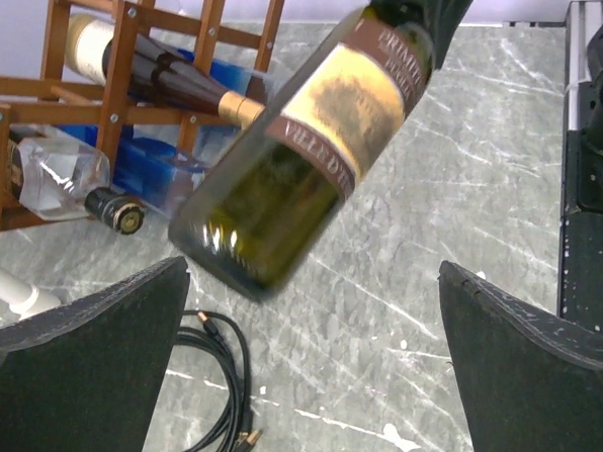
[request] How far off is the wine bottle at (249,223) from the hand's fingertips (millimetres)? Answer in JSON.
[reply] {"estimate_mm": 81}
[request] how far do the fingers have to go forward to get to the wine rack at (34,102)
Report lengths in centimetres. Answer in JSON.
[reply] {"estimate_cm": 24.3}
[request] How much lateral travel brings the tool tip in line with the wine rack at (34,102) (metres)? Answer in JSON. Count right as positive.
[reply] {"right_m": -0.261}
